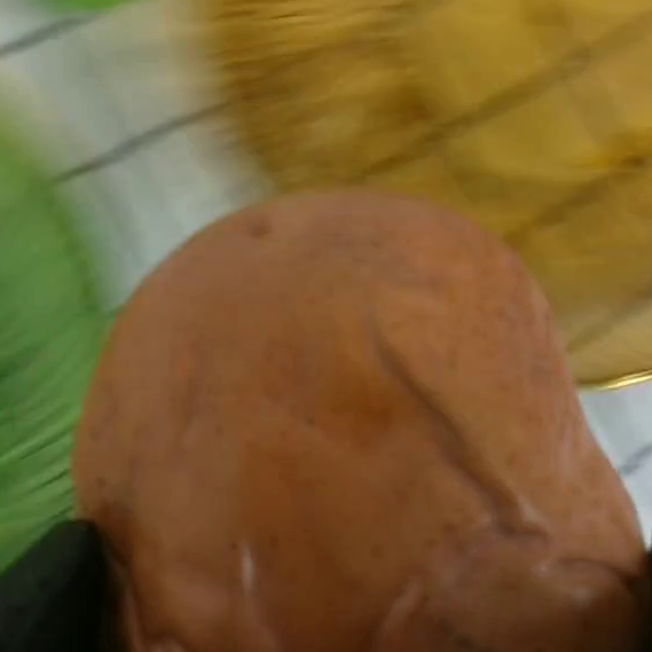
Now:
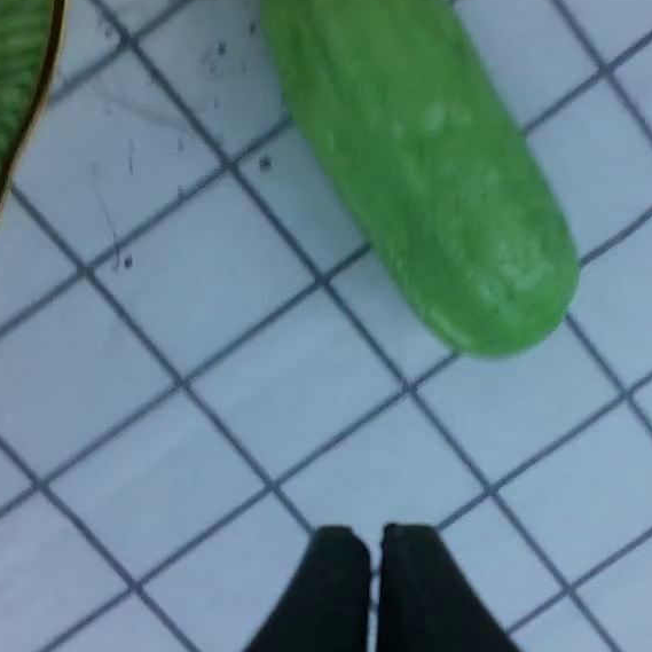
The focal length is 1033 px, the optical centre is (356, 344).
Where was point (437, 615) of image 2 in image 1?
on the gripper
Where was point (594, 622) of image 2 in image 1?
out of view
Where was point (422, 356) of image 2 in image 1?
out of view
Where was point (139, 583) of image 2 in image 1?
out of view
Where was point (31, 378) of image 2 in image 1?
out of view
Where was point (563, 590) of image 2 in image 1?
out of view
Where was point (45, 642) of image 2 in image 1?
out of view
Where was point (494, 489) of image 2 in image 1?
out of view
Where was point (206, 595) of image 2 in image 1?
out of view
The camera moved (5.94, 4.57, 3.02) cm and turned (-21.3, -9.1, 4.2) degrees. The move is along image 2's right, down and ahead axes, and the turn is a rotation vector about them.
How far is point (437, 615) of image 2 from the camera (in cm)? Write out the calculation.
Match in image 1: it moves with the camera, so can't triangulate
Estimated depth: about 9.2 cm
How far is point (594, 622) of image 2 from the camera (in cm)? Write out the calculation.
Match in image 1: out of view, so can't triangulate
Estimated depth: about 30.7 cm
